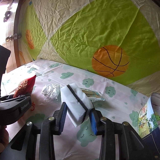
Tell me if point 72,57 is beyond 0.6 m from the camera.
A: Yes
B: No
B

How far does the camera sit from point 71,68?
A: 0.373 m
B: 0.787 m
A

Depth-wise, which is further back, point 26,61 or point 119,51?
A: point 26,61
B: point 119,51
A

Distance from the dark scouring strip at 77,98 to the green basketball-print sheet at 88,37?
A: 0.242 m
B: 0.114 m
A

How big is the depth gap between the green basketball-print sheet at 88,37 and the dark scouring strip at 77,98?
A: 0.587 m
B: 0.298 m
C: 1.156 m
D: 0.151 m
D

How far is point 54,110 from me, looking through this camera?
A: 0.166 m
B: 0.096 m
A

